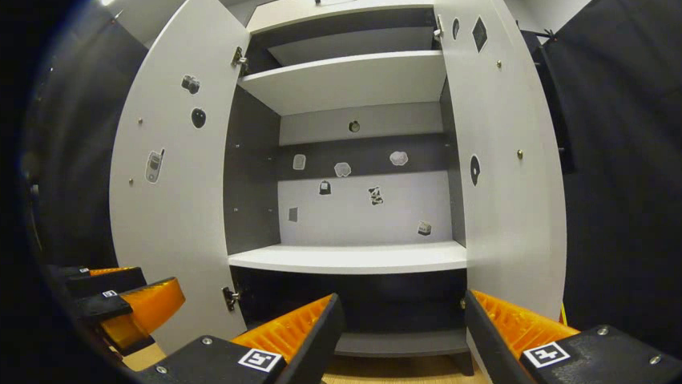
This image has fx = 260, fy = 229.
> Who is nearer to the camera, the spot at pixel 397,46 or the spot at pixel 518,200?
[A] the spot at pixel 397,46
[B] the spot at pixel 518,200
[B] the spot at pixel 518,200
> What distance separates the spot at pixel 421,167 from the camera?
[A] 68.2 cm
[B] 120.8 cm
[A] 68.2 cm
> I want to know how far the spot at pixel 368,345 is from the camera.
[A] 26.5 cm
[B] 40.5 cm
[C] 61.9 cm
[B] 40.5 cm
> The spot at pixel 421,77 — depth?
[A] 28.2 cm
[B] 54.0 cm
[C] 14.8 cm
[B] 54.0 cm
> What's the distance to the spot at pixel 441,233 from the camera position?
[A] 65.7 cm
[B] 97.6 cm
[A] 65.7 cm
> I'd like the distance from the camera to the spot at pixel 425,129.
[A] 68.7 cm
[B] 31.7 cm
[A] 68.7 cm
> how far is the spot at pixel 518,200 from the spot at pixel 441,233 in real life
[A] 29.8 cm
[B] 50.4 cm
[B] 50.4 cm
